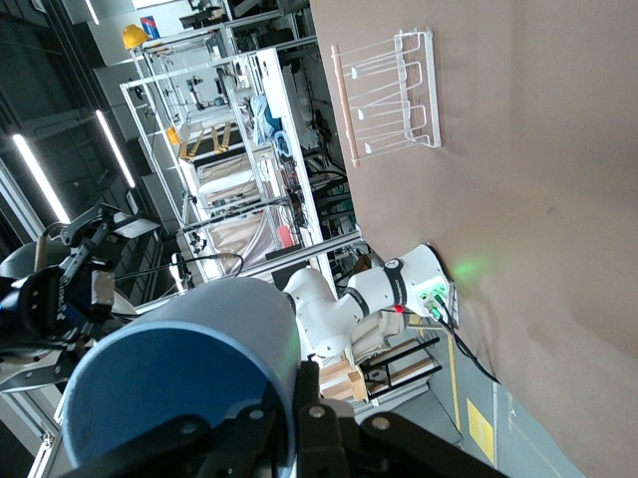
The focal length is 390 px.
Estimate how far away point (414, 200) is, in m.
1.111
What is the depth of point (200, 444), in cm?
10.6
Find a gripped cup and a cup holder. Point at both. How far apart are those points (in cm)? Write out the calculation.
Gripped cup: pixel (180, 373), depth ≈ 18.4 cm
Cup holder: pixel (389, 95), depth ≈ 101.5 cm
Gap across the image ≈ 51.1 cm
Depth gap = 101.5 − 18.4 = 83.1 cm
Distance = √(gap across the image² + depth gap²) = √(51.1² + 83.1²) = 97.6 cm
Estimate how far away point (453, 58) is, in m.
0.716
